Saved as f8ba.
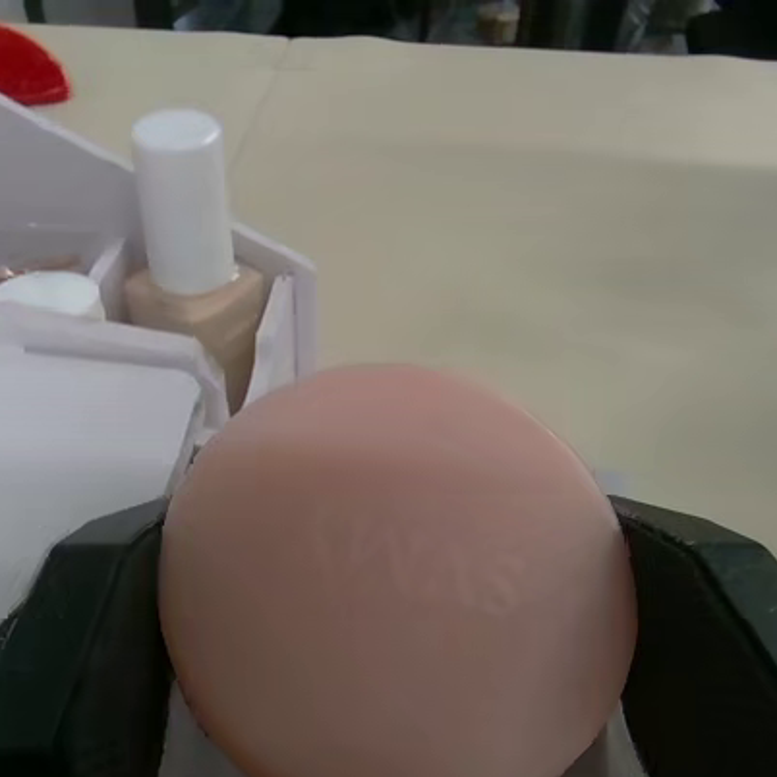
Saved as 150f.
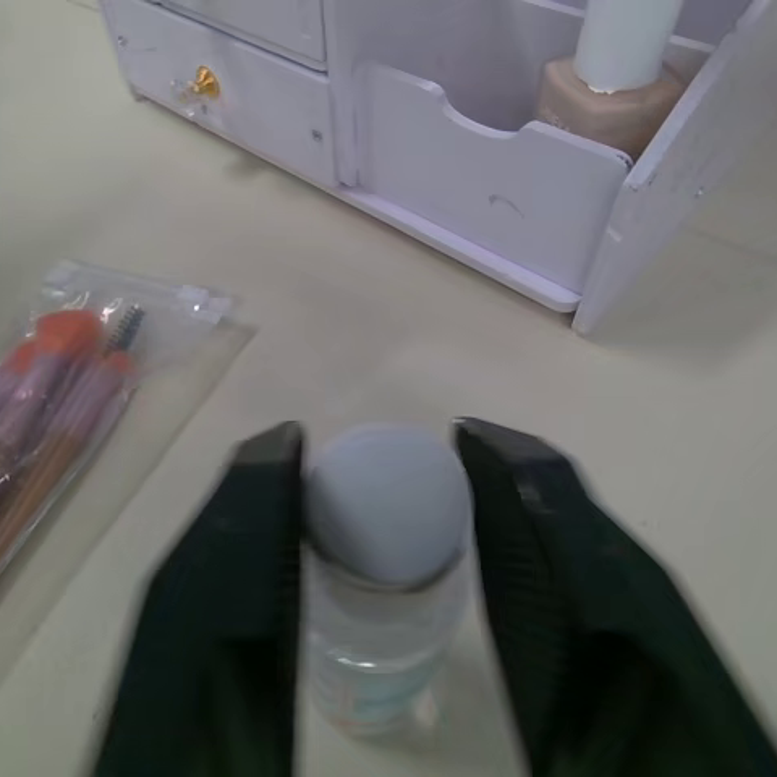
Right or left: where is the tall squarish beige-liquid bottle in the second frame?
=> right
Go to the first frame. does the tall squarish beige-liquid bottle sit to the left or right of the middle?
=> left
